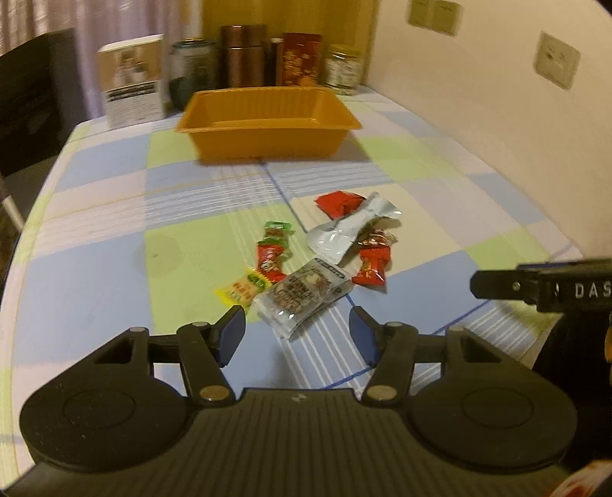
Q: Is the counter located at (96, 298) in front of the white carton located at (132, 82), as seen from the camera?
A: yes
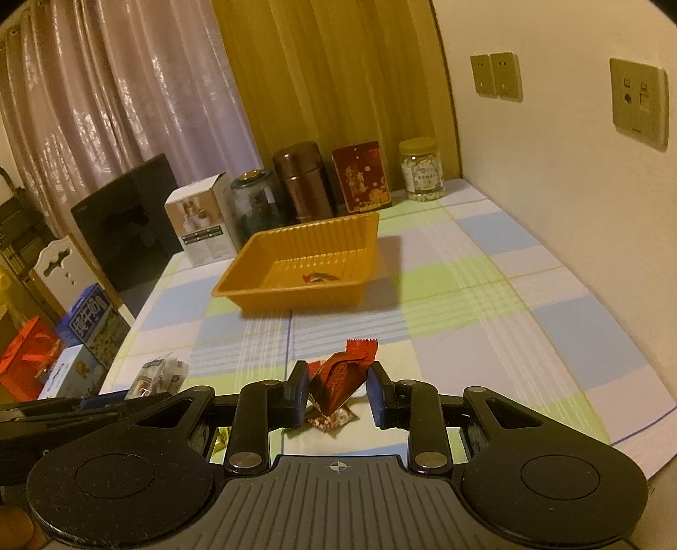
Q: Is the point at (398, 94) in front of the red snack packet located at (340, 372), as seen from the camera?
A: no
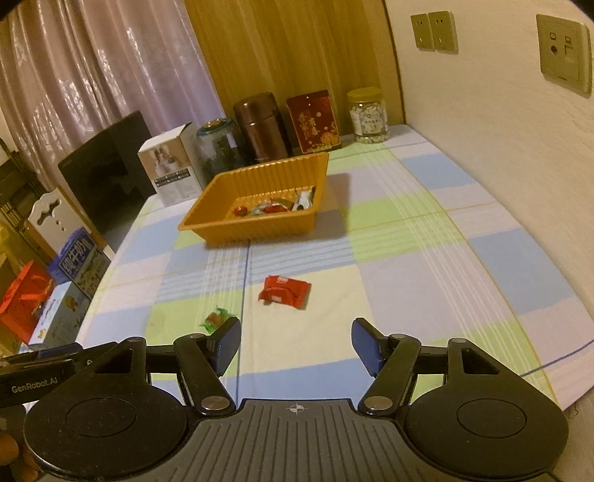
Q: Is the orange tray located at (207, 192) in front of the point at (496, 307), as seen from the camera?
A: no
